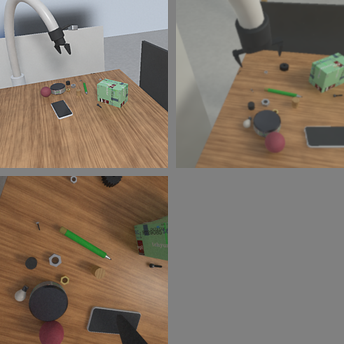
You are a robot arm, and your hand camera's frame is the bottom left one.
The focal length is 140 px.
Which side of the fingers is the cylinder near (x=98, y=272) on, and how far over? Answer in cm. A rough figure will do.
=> right: 8
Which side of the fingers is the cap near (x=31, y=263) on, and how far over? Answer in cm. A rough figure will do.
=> left: 7
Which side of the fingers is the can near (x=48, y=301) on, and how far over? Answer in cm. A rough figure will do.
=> left: 3
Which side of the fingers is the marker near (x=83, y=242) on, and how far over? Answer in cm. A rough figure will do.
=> right: 5
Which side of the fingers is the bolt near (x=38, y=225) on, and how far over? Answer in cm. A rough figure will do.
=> left: 5
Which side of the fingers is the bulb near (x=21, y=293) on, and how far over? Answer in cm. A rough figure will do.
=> left: 9
